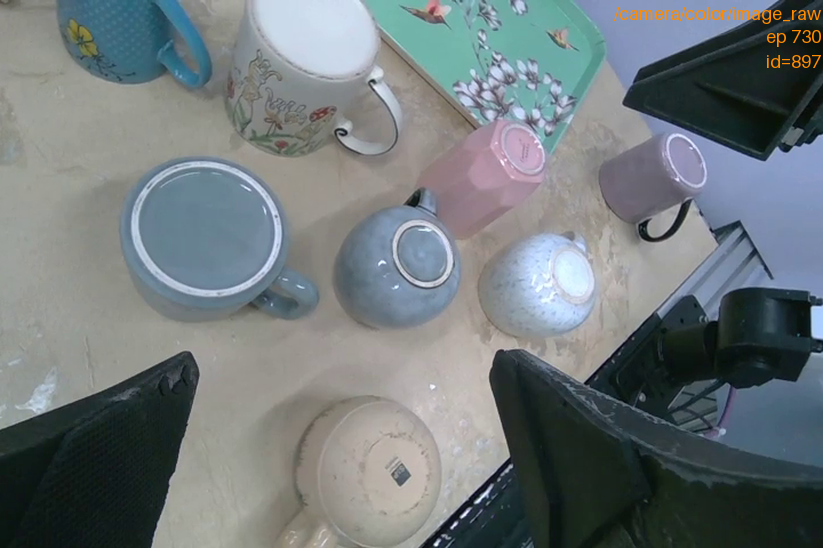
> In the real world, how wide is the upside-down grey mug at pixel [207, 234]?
approximately 3.9 inches
